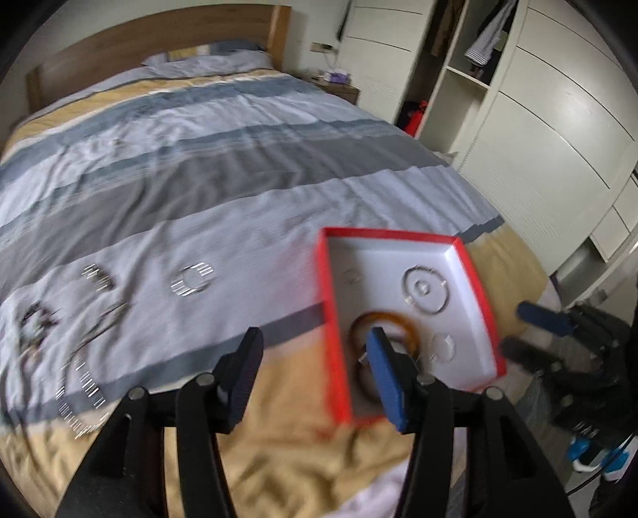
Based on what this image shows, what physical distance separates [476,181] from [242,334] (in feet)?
4.224

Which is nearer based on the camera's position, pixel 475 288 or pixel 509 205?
pixel 475 288

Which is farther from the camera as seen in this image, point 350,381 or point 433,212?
point 433,212

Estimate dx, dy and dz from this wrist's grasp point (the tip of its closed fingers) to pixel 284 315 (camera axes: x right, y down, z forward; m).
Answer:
(-0.030, 0.012, 0.108)

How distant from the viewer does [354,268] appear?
0.288 metres

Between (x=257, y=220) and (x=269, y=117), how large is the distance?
0.403 metres

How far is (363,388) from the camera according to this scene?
20.8 centimetres

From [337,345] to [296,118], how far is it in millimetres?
581

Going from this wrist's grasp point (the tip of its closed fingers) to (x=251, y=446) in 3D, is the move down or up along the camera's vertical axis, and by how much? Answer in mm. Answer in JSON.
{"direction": "down", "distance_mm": 113}

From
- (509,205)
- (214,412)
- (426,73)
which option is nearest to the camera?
(214,412)

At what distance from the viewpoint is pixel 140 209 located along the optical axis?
0.927ft

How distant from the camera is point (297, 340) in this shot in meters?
0.226

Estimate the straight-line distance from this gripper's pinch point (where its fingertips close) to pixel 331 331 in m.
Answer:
0.084

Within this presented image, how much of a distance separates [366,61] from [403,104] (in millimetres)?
447

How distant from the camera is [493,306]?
28.5cm

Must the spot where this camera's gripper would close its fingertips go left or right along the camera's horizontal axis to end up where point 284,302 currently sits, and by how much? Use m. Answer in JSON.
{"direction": "left", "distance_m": 0.032}

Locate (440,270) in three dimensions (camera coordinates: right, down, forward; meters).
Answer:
(0.175, 0.003, 0.313)

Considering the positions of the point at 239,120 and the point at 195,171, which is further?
the point at 239,120

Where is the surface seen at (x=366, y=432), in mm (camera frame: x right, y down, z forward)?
(46, 147, 181)

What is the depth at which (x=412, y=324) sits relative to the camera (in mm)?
260

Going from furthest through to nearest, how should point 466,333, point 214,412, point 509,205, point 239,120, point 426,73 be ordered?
point 426,73 → point 509,205 → point 239,120 → point 466,333 → point 214,412

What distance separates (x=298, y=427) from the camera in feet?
0.582

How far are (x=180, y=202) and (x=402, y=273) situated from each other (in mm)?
318

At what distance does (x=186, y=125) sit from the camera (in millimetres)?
465

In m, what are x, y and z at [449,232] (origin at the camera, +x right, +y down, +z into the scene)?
(0.218, -0.059, 0.354)

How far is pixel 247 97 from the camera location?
25.04 inches

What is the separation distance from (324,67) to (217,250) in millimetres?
1952
